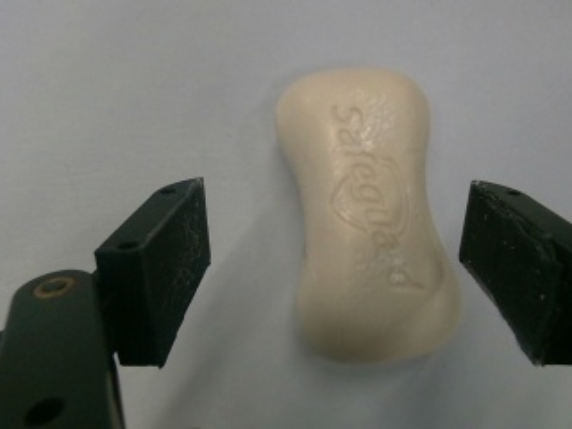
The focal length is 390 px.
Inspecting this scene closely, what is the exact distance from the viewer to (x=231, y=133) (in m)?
0.148

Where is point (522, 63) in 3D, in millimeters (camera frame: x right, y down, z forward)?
(98, -63, 154)

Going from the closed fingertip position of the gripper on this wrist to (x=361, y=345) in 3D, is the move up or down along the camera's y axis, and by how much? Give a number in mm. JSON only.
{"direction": "down", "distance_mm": 42}

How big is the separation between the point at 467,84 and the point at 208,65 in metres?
0.104

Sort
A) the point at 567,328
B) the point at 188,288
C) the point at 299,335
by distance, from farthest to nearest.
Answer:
1. the point at 299,335
2. the point at 188,288
3. the point at 567,328

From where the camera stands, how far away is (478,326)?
13.6 cm

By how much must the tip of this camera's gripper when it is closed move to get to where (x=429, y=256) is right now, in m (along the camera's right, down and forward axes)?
(0.030, 0.017, 0.002)

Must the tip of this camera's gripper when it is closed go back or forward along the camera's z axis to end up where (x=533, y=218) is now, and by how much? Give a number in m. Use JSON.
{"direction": "back", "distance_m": 0.029}

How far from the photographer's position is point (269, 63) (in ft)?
0.500

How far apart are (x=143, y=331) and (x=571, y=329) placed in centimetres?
8.3

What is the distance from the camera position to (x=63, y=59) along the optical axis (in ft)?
0.501

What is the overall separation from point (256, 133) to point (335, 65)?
0.137 feet

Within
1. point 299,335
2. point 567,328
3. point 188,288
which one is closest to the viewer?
point 567,328

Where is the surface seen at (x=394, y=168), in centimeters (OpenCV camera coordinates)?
(3.2, -1.4, 11.4)

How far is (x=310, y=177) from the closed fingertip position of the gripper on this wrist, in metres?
0.015

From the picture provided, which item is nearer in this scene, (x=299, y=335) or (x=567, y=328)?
(x=567, y=328)

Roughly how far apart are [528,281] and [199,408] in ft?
0.357

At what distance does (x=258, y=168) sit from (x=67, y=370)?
10.0 cm

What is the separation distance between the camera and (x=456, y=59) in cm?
15.4

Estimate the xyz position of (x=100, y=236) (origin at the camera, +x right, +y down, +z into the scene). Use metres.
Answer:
(-0.065, 0.008, 0.142)

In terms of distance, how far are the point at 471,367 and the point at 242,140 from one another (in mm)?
117

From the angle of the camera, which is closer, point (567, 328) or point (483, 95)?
point (567, 328)

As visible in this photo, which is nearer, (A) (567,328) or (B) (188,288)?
(A) (567,328)

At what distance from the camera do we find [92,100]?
0.150 metres

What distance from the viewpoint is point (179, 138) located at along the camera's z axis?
0.148m

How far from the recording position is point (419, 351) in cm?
11.1

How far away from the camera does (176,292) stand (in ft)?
0.286
